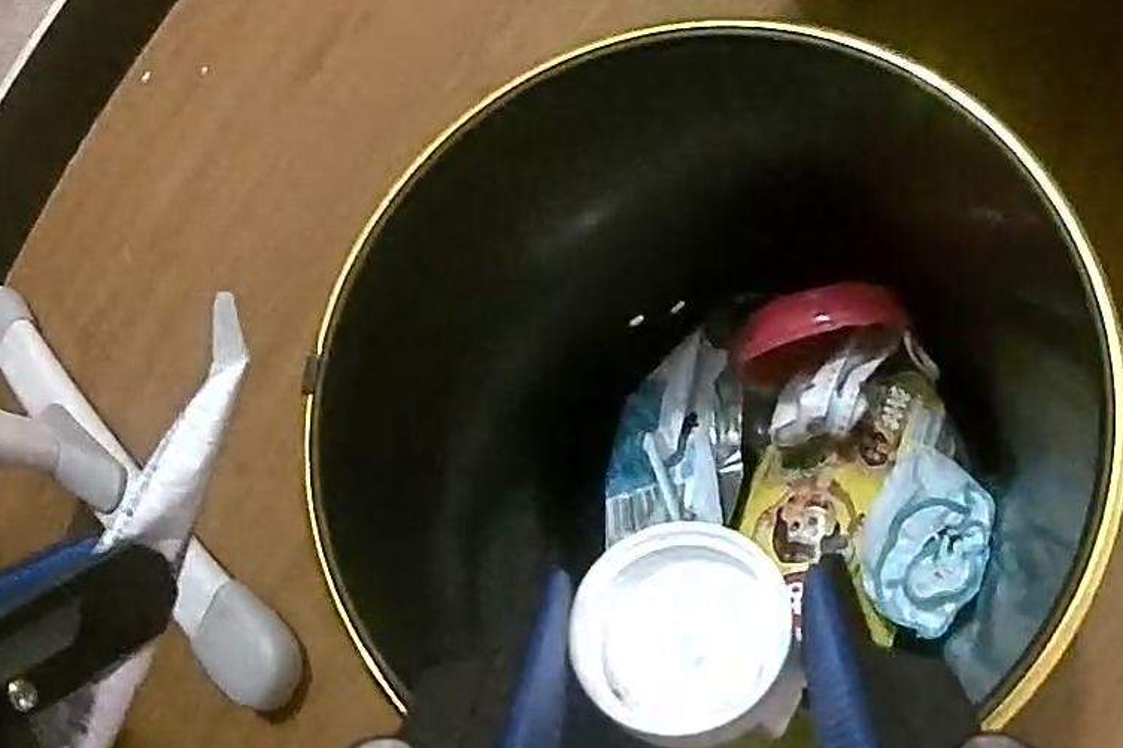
Prompt: If the photo were rotated 90 degrees clockwise, which would be further left: the round white plastic cap at (680, 650) or the red lid?
Response: the round white plastic cap

Prompt: If the red lid and the round white plastic cap at (680, 650) were slid sideways until both sat on one line of sight from the camera, which would be hidden behind the other, the round white plastic cap at (680, 650) or the red lid?
Response: the red lid

Prompt: Would the red lid need a longer hook than the round white plastic cap at (680, 650) to pull it in to the camera?
Response: yes

Prompt: In image coordinates where y increases downward, which object has the bigger y value: the round white plastic cap at (680, 650) or the red lid?
Response: the round white plastic cap

